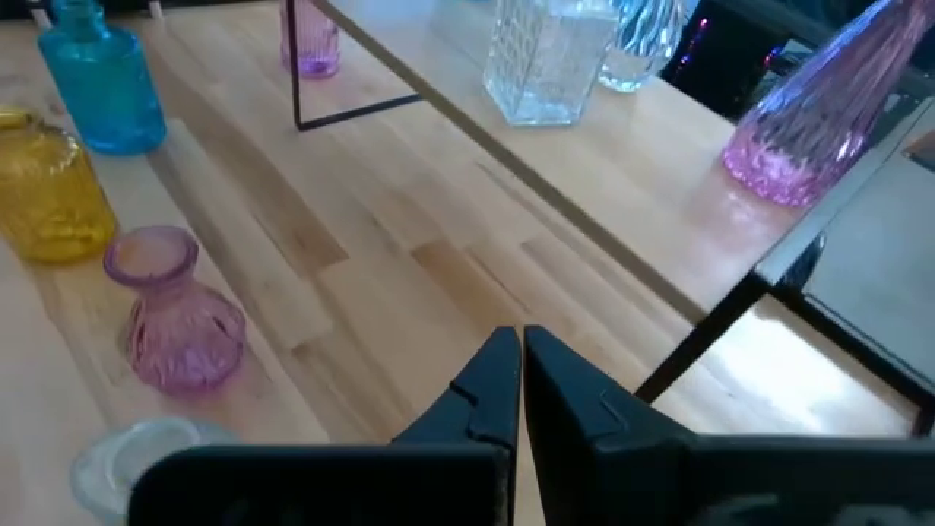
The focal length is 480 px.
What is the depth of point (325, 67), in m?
0.540
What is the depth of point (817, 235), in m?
0.230
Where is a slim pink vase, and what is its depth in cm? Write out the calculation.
Pixel: (796, 143)
Edges: (808, 62), (872, 126)
Size in pixels = sqrt((872 - 808)**2 + (126 - 62)**2) = 91 px
True size ~ 5.1 cm
Depth = focal length * true size / size in pixels = 480 * 5.1 / 91 = 26.9 cm
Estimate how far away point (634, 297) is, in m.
0.426
